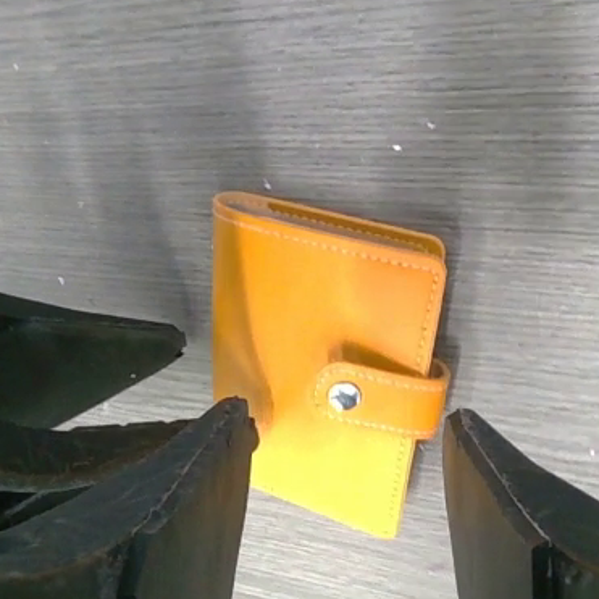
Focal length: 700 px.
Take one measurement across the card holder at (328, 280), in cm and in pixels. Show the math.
Physical size ~ 10.6 cm
Opposite edges: (330, 212), (330, 517)
Size in the image = 517 - 212 = 305 px
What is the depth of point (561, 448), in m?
0.224
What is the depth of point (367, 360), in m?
0.213
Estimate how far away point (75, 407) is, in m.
0.236
